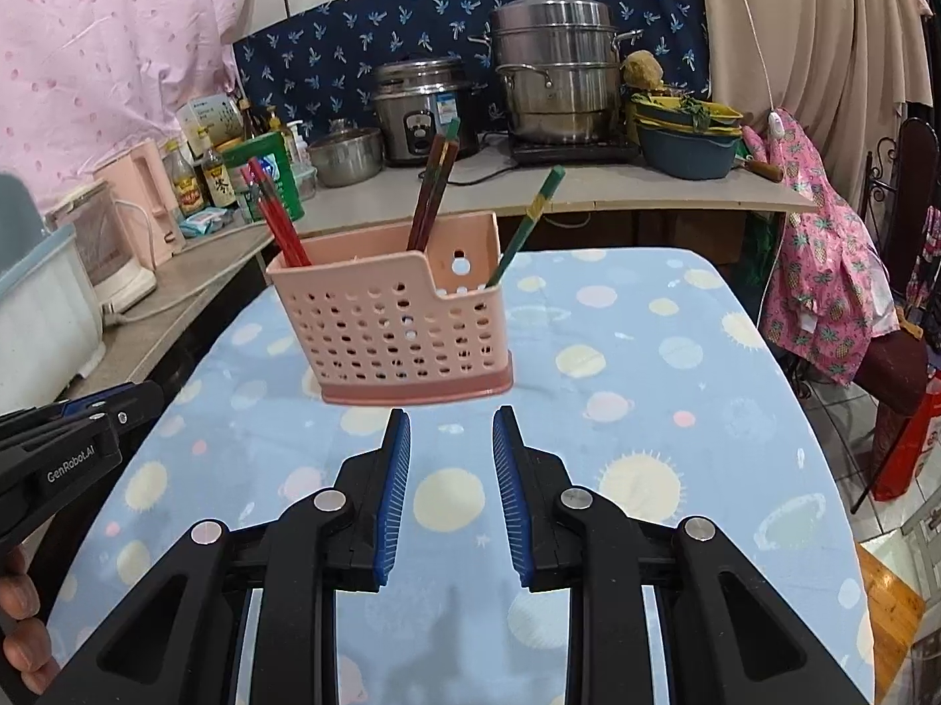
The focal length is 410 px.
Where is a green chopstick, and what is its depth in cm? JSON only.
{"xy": [556, 173], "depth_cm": 21.7}
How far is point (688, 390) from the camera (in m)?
0.313
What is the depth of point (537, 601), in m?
0.205
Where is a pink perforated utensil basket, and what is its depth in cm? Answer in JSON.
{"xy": [390, 325], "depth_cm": 32.0}
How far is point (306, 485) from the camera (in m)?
0.305
